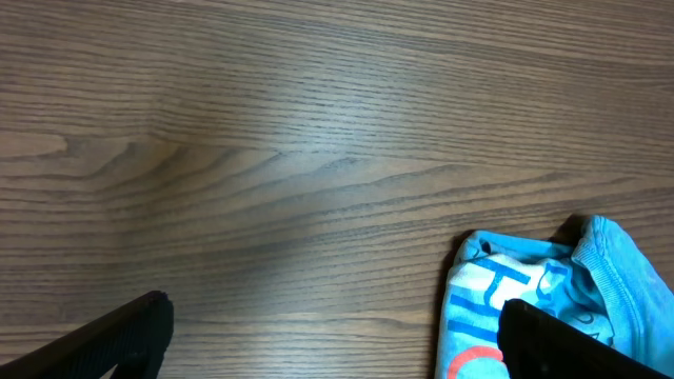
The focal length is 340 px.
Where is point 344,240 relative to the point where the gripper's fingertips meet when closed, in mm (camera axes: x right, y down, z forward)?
(6, 4, 161)

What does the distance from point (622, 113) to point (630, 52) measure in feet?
0.167

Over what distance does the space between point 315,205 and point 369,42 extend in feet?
0.401

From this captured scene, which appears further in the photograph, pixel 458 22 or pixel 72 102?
pixel 458 22

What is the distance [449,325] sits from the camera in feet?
0.872

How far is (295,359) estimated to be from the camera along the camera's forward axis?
26.0 centimetres

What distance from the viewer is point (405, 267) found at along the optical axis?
0.885 ft

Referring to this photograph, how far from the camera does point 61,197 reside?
214 millimetres

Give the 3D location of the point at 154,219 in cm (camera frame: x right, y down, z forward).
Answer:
(-12.3, 1.9, 22.7)

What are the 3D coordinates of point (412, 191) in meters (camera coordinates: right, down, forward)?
(0.057, 0.000, 0.263)

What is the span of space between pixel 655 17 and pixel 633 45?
1.19 inches

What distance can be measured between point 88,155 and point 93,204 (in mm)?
32

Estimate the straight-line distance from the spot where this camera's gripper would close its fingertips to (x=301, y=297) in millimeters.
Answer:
168

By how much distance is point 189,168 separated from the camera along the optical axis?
0.746 feet

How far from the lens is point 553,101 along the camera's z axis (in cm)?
27.8

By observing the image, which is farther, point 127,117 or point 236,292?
point 236,292

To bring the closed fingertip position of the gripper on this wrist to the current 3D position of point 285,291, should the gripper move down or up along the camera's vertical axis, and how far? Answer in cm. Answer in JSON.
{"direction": "down", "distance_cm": 4.0}

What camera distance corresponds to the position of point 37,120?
206 mm

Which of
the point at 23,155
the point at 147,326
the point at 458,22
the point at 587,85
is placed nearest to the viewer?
the point at 147,326

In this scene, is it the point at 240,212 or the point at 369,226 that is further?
the point at 369,226

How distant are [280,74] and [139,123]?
0.316 ft

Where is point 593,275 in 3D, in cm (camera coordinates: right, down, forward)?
(19.6, 6.5, 26.0)

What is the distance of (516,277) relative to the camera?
0.259 metres

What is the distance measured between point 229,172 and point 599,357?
215 mm

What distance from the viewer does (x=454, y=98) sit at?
260 mm

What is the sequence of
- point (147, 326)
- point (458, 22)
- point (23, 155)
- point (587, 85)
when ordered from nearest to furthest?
point (147, 326) < point (23, 155) < point (458, 22) < point (587, 85)

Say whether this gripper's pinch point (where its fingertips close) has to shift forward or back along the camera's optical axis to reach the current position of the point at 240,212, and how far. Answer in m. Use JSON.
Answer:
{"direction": "forward", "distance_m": 0.143}
